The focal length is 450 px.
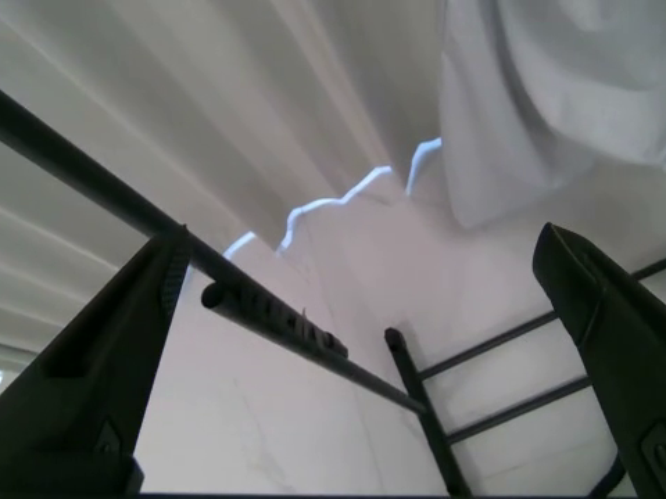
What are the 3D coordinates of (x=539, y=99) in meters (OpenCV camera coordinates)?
(0.203, -0.148, 0.447)

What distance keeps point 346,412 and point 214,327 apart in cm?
49.2

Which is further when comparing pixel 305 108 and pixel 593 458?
pixel 305 108

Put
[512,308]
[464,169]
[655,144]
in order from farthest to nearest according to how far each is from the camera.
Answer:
[512,308]
[464,169]
[655,144]

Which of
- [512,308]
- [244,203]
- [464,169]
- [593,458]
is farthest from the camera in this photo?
[244,203]

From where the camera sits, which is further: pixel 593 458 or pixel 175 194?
pixel 175 194

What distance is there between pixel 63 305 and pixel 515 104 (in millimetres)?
1372

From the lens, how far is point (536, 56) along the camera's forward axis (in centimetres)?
41.2

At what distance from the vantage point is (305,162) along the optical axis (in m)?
1.22

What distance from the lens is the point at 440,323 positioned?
1.06 metres

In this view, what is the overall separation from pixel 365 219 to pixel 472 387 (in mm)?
537

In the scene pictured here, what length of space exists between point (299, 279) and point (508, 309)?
1.850ft

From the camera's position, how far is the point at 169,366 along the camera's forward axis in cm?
132.4

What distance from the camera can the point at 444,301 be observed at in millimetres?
1085

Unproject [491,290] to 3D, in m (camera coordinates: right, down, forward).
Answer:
(0.369, 0.095, 1.053)

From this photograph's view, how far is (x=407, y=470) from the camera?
3.115 ft

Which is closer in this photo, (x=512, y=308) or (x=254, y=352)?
(x=512, y=308)

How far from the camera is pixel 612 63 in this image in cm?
37.5

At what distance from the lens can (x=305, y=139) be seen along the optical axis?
1.14 meters

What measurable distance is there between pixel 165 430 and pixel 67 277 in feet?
1.67

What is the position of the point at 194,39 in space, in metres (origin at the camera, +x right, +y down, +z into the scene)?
(-0.264, -0.403, 0.860)

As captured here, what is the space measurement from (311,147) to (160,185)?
0.39 metres

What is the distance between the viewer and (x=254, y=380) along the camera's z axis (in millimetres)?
1193
